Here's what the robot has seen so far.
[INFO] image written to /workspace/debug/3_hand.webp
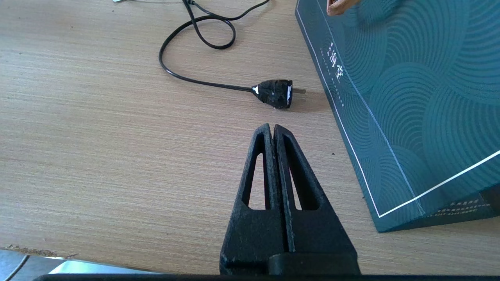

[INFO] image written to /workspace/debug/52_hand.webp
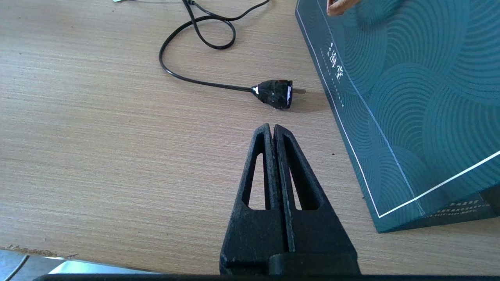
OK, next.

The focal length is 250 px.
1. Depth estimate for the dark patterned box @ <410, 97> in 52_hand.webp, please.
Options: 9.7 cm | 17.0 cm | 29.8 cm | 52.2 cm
17.0 cm
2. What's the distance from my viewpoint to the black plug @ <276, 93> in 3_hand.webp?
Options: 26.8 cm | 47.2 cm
26.8 cm
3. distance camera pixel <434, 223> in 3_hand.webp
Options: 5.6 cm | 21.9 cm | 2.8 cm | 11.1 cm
21.9 cm
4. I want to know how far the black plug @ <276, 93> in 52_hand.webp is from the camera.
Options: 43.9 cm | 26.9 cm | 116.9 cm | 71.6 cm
26.9 cm
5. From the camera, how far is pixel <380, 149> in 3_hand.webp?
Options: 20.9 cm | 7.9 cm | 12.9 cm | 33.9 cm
20.9 cm
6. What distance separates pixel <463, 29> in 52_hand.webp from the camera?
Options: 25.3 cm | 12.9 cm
12.9 cm
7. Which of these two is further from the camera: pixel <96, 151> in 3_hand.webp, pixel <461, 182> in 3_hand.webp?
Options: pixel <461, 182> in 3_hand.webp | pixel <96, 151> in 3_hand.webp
pixel <96, 151> in 3_hand.webp
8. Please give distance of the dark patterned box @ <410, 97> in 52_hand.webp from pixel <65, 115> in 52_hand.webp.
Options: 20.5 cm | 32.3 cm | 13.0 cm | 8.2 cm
32.3 cm
